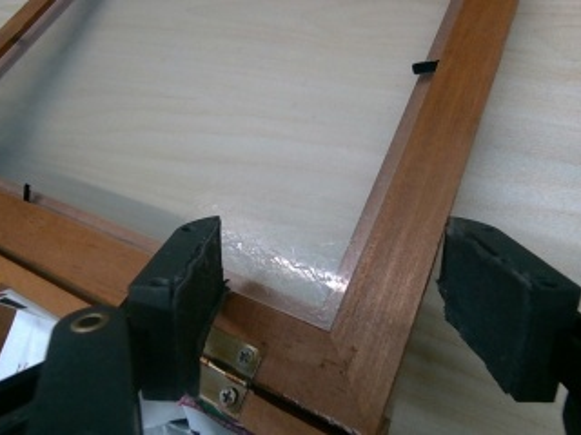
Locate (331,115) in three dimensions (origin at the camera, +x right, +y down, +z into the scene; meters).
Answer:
(0.018, -0.045, 0.171)

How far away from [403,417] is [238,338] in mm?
67

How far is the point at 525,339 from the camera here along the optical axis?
2.63 inches

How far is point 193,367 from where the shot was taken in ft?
0.25

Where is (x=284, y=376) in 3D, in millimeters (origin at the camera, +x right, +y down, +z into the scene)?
(-1, 37, 92)

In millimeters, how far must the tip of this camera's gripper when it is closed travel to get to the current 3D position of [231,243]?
65

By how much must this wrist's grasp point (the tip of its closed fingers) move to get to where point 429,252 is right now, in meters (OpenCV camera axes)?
(0.023, 0.000, -0.018)

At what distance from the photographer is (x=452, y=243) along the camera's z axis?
91 mm

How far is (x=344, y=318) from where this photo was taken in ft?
0.31

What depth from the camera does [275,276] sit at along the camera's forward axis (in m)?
0.16

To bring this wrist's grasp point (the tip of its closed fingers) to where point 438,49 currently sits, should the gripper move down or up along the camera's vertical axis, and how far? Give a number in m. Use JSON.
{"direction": "up", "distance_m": 0.065}

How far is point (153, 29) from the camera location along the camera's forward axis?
228 millimetres

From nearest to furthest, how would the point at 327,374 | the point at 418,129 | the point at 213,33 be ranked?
the point at 327,374 → the point at 418,129 → the point at 213,33

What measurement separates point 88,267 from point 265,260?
0.07 meters

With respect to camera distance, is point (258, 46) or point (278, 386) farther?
point (258, 46)

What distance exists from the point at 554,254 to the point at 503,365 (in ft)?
0.24

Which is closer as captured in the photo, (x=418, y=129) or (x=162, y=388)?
(x=162, y=388)

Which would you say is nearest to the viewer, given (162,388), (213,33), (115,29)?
(162,388)

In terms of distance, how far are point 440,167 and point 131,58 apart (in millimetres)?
194

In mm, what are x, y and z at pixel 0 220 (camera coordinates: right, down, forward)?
(-106, 1, 145)

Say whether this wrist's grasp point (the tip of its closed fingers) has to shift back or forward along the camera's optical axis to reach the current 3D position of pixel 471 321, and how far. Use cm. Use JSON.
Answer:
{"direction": "back", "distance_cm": 2.8}

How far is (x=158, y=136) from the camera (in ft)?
0.66

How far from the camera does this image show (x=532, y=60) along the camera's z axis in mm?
150

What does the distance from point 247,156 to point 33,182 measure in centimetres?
13.1

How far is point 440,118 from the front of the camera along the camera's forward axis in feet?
0.38
